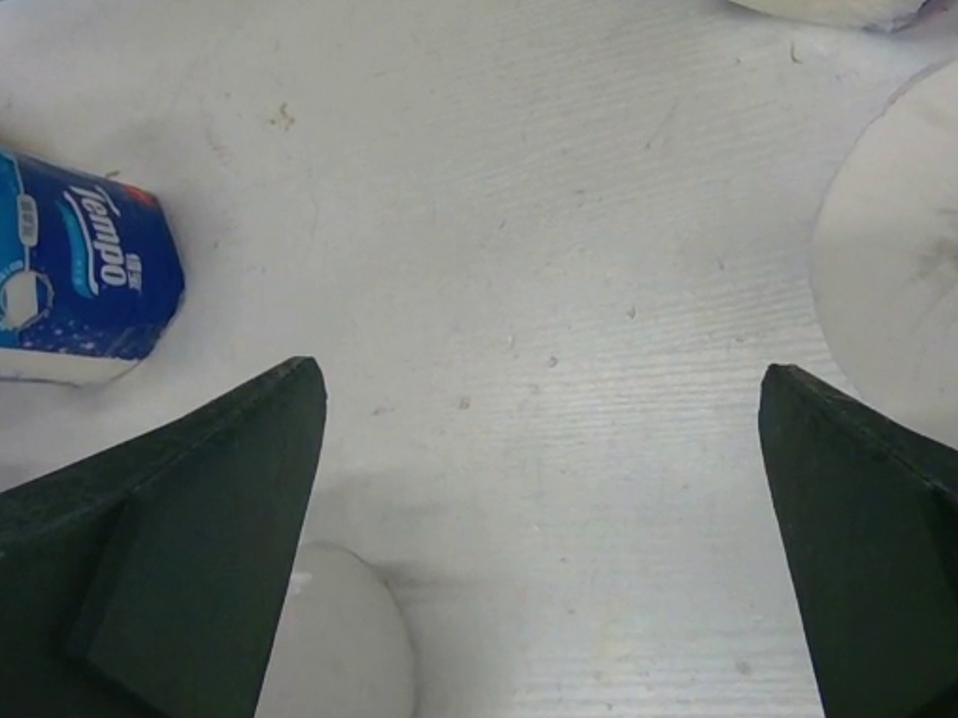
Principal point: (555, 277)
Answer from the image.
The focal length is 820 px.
Input: With x right, y down, z forward as the camera axes, give the position of the white roll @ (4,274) relative to the gripper's fingertips in millimetres.
Output: (-229, -20, 192)
